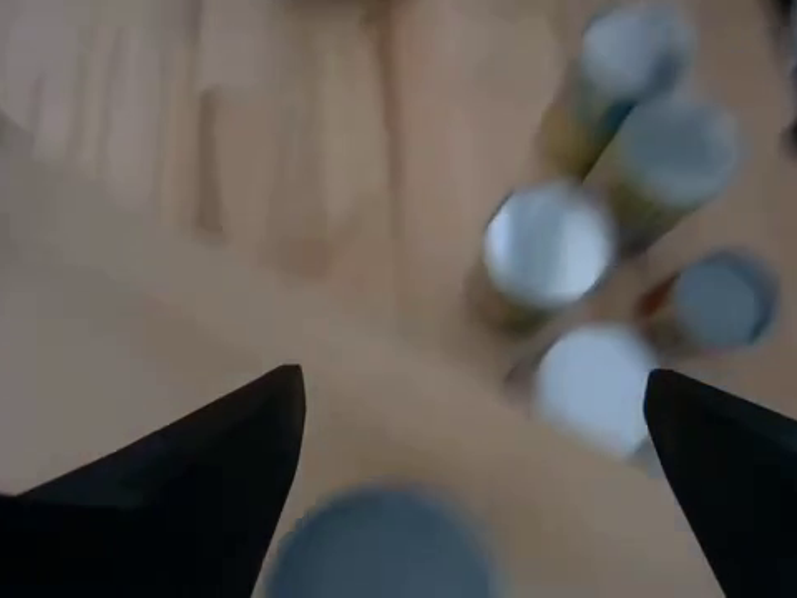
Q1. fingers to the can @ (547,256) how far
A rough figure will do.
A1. 18 centimeters.

